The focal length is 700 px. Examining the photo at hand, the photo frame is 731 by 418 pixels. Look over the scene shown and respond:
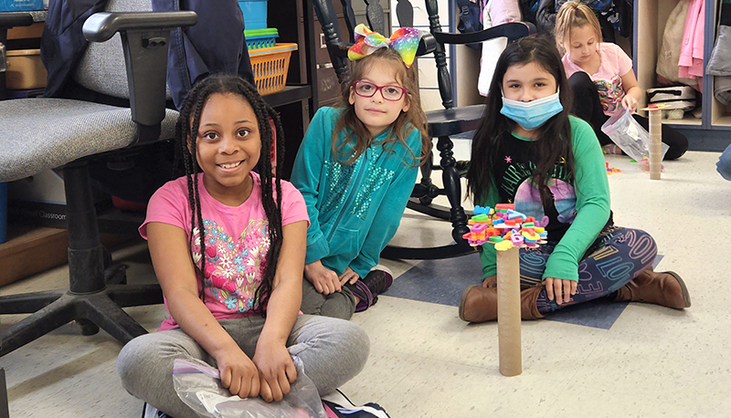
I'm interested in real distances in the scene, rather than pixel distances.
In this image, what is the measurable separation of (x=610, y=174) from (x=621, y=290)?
55.8 inches

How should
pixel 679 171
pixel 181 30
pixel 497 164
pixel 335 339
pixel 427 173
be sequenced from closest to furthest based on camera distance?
1. pixel 335 339
2. pixel 181 30
3. pixel 497 164
4. pixel 427 173
5. pixel 679 171

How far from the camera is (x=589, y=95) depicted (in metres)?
3.10

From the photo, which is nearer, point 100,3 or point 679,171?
point 100,3

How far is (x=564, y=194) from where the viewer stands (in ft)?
5.59

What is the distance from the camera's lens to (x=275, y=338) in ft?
3.97

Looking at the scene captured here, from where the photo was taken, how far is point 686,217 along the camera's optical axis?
7.51 feet

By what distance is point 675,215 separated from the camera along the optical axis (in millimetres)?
2318

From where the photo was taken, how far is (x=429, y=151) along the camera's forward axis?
5.97ft

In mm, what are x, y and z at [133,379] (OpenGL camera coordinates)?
(-371, -273, -1126)

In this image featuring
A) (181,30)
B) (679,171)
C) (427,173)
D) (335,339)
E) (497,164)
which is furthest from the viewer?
(679,171)

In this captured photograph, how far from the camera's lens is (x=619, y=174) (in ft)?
9.70

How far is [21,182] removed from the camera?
89.5 inches

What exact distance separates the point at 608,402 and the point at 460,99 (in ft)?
10.4

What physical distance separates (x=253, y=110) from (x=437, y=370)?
2.05 feet

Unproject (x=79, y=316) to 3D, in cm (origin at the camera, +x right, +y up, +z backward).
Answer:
(-62, -23, -152)

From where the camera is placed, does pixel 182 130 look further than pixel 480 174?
No

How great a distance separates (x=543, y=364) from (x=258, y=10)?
4.05 feet

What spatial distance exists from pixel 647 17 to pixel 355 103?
94.9 inches

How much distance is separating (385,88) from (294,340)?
70 centimetres

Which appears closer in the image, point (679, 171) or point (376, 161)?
point (376, 161)

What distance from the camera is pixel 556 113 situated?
166 centimetres

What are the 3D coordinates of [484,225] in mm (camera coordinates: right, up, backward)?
(225, -32, -1330)
